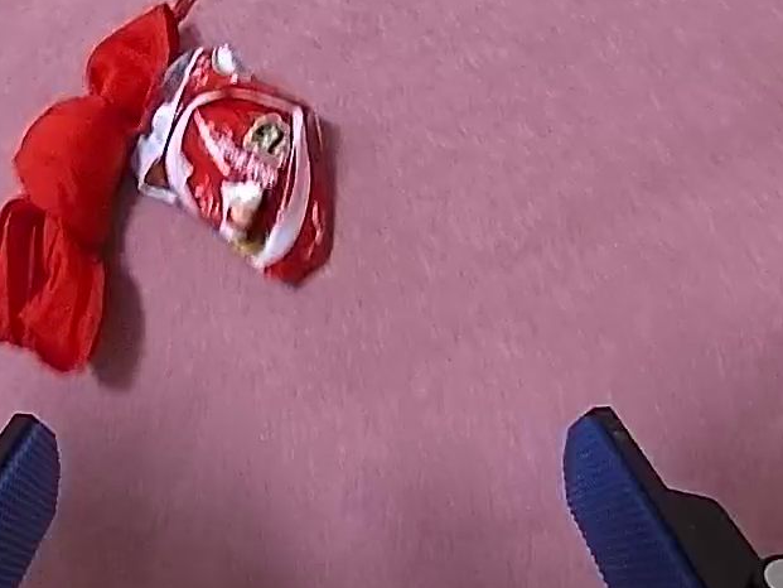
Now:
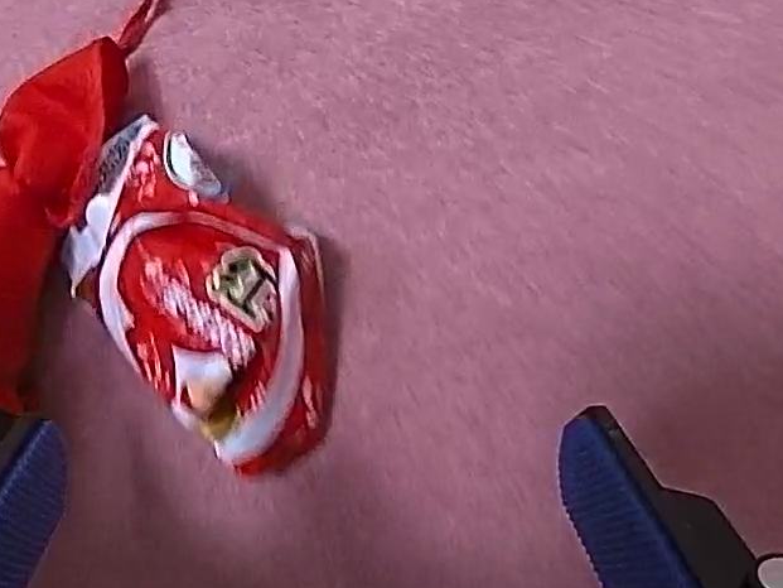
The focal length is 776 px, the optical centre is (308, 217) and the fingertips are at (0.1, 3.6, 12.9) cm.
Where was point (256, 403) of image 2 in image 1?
[279, 219]
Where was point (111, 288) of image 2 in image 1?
[176, 153]
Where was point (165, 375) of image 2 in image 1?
[215, 205]
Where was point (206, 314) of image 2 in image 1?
[243, 158]
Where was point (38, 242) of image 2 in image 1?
[117, 146]
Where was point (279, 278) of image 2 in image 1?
[292, 133]
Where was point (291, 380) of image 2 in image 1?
[303, 206]
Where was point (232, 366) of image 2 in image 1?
[263, 189]
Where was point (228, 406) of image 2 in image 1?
[259, 226]
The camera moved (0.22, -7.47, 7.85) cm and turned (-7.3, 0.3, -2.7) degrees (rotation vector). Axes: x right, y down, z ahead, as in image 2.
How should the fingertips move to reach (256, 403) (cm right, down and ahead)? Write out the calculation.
In image 1: (279, 219)
Lens distortion: small
Without the rotation = (279, 219) rotated by (7.3, -0.3, 2.7) degrees = (277, 118)
Parallax in y = 118 - 403 = -285 px
Pixels from centre = 118 - 217 = -99 px
Depth = (focal length × move down - pixels from centre × move ahead) / parallax = (776 × (-7.47) - (-99) × 7.85) / (-285) = (-5796.72 - (-777.15)) / (-285) = -5019.57 / (-285) = 17.6 cm
Right of the camera = (x - centre x) × depth / focal length = (256 - 308) × 17.6 / 776 = -1.2 cm
Down from the camera = (y - centre y) × depth / focal length = (403 - 217) × 17.6 / 776 = 4.2 cm
Offset = (right, down, depth) - fingertips = (-1.2, 4.2, 17.6) - (0.1, 3.6, 12.9) = (-1.3, 0.6, 4.7) cm
Would the fingertips close on that exact spot? no
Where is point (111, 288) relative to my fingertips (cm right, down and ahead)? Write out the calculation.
In image 1: (176, 153)
Lens distortion: small
Without the rotation = (176, 153) rotated by (7.3, -0.3, 2.7) degrees = (175, 45)
Parallax in y = 45 - 288 = -243 px
Pixels from centre = 45 - 217 = -172 px
Depth = (focal length × move down - pixels from centre × move ahead) / parallax = (776 × (-7.47) - (-172) × 7.85) / (-243) = (-5796.72 - (-1350.2)) / (-243) = -4446.52 / (-243) = 18.3 cm
Right of the camera ≈ -4.8 cm
Down from the camera ≈ 1.7 cm
Offset = (right, down, depth) - fingertips = (-4.8, 1.7, 18.3) - (0.1, 3.6, 12.9) = (-4.9, -1.9, 5.4) cm
Would the fingertips close on that exact spot? no
